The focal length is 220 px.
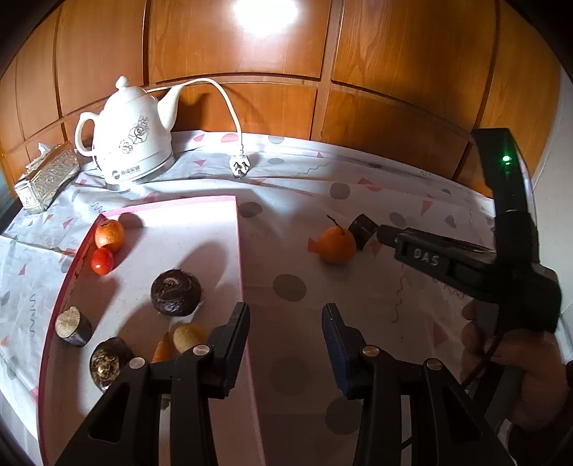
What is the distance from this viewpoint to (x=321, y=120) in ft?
1.28

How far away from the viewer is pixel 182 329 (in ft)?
0.44

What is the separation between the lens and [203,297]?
0.18m

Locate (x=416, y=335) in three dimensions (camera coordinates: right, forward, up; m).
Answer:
(0.129, 0.177, -0.083)

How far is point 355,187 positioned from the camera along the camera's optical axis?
31.1 cm

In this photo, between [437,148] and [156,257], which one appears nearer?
[156,257]

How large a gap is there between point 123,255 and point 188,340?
0.14 metres

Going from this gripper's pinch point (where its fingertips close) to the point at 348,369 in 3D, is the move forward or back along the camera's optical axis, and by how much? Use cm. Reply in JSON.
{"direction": "back", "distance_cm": 6.0}

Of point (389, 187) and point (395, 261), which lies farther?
point (389, 187)

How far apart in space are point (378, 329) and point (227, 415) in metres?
0.14

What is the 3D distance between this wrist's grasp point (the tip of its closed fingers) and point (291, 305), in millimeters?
58

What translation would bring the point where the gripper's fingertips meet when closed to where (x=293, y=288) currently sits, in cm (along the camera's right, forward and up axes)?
(0.8, 6.8, 0.0)

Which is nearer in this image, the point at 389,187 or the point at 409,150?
the point at 389,187

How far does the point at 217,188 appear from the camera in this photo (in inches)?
11.04

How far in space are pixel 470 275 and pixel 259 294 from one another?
161 mm

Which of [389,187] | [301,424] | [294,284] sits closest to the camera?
[301,424]

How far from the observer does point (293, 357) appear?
155 millimetres

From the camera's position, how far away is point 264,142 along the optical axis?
0.39 meters

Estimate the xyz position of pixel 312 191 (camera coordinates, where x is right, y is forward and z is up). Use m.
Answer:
(0.041, 0.309, 0.085)

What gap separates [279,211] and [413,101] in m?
0.38

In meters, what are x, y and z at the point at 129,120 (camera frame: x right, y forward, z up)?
(-0.240, 0.232, 0.200)

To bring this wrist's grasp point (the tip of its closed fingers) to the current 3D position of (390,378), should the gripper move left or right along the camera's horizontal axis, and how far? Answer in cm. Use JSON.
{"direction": "right", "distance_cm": 3.7}

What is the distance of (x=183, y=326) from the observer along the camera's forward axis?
0.453 feet

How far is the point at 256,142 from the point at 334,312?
0.38 m

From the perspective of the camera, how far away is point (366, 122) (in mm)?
377

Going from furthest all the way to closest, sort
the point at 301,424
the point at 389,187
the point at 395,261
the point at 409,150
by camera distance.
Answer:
the point at 409,150
the point at 389,187
the point at 395,261
the point at 301,424

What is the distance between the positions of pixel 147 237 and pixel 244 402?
0.20m
